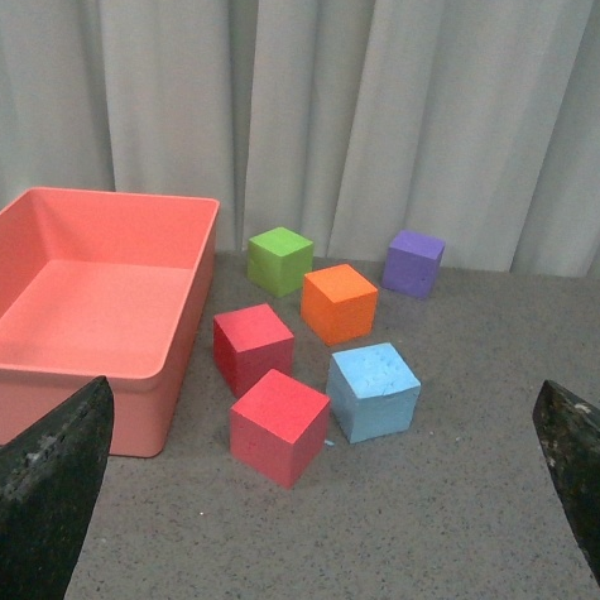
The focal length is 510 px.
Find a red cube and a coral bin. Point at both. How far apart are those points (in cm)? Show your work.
Red cube: at (278, 422), depth: about 38.9 cm
Coral bin: at (81, 284), depth: about 63.6 cm
Gap across the image: about 27.2 cm
Depth gap = 63.6 - 38.9 = 24.7 cm
Total distance = sqrt(gap across the image^2 + depth gap^2) = sqrt(27.2^2 + 24.7^2) = 36.7 cm
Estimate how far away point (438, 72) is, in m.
0.608
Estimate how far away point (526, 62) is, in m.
0.577
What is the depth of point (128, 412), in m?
0.384
